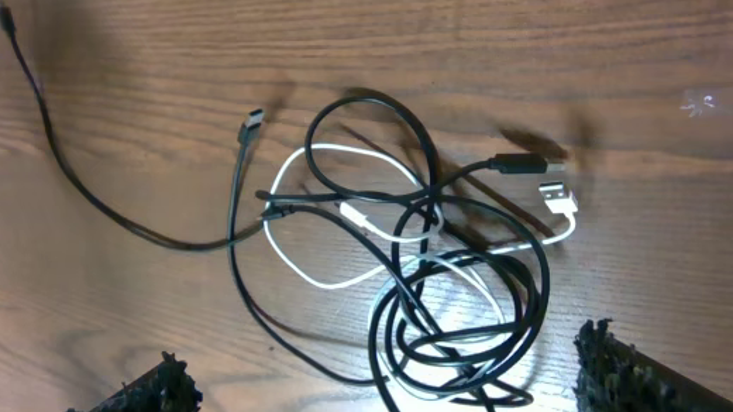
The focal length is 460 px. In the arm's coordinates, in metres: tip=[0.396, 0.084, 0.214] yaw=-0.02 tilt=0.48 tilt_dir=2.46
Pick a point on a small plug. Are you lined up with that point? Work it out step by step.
Small plug: at (558, 195)
Spot straight below the gripper: (501, 231)
Error right in the image ≈ 0.034 m
Error up in the image ≈ 0.028 m
Image right, in the arm's axes = (cos(yaw), sin(yaw)) = (cos(-0.02), sin(-0.02)) = (1.000, -0.020)
Image up, in the arm's axes = (-sin(yaw), cos(yaw)) = (0.020, 1.000)
Move = error right * image right + error up * image up = 0.034 * (1.000, -0.020) + 0.028 * (0.020, 1.000) = (0.035, 0.027) m
New position = tip + move = (0.396, 0.084) + (0.035, 0.027) = (0.431, 0.111) m
Distance to move = sqrt(0.035^2 + 0.027^2) = 0.044 m
Lined up (within 0.02 m)? 0.044 >= 0.02, so no
